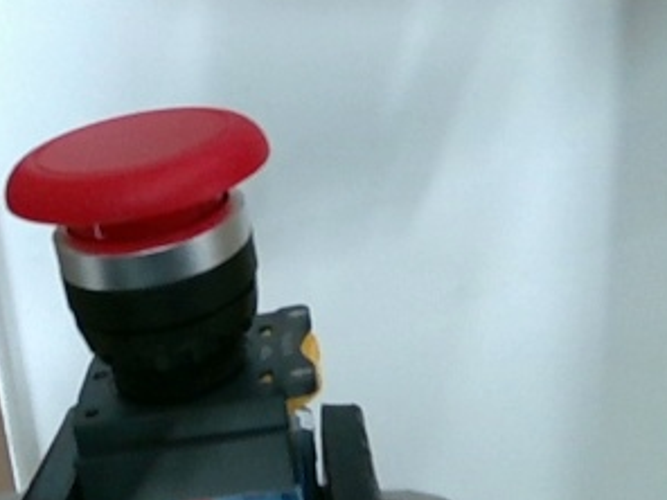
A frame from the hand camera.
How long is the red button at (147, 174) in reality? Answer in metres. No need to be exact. It measures roughly 0.04 metres.
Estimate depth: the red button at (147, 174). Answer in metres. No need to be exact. Estimated at 0.13 metres.
